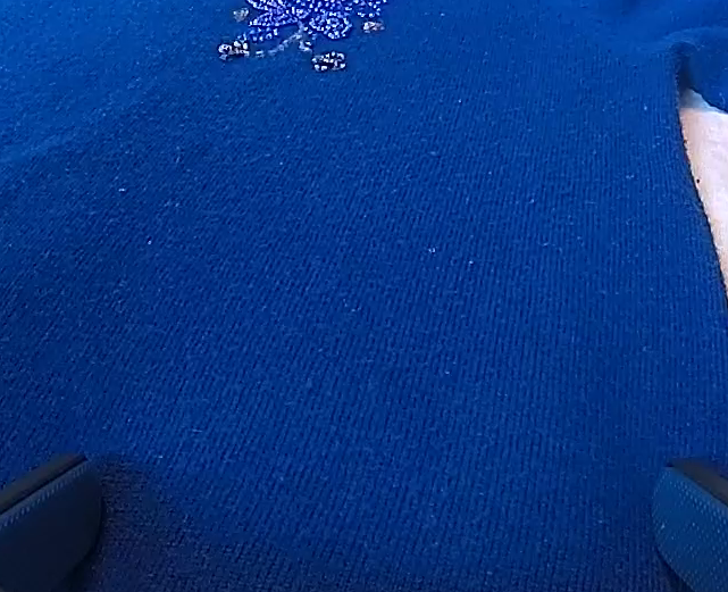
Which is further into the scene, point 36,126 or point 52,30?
point 52,30
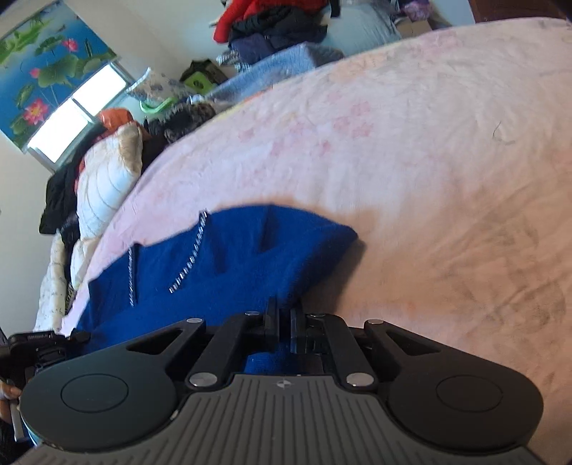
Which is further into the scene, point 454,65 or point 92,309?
point 92,309
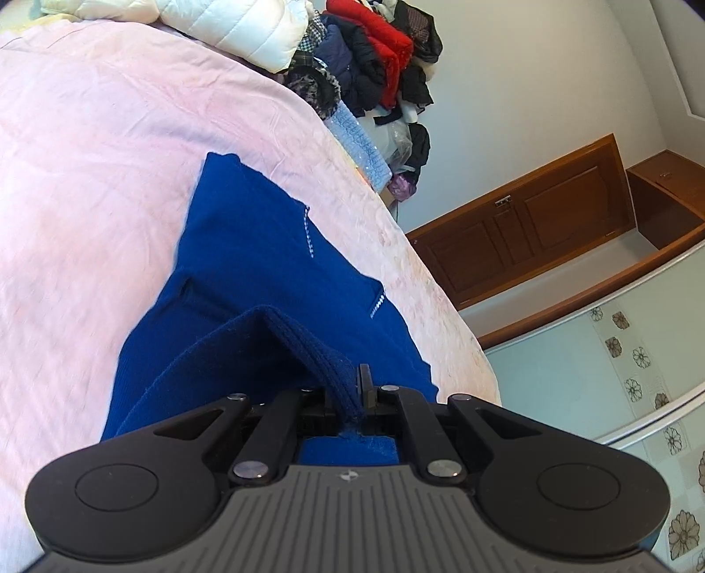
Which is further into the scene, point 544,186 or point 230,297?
point 544,186
